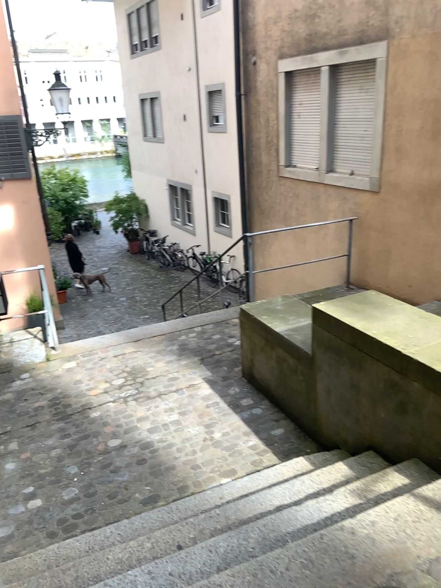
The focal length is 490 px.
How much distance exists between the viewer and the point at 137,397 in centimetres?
402

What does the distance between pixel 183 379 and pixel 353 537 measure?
255cm

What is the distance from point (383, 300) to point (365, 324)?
1.25ft

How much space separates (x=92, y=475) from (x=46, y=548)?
73 cm

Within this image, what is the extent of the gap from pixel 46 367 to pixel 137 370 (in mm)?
883

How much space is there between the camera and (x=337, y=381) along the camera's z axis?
296cm

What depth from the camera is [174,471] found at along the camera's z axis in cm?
313

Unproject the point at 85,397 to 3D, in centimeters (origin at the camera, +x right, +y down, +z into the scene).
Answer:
(-111, 91, 405)

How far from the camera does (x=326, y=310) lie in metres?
2.92

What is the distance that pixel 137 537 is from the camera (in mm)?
2336

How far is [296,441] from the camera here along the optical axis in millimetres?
3320

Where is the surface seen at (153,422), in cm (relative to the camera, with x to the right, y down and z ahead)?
(-49, 101, 368)

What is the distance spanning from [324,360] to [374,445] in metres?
0.56

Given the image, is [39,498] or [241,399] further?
[241,399]

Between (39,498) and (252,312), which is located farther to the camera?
(252,312)

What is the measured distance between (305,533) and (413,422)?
85 cm

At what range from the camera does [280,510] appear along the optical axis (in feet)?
7.40

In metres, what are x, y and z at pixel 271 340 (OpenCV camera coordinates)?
(0.37, 0.38, 3.55)

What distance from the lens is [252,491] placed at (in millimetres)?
2592

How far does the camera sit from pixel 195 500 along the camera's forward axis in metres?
2.73
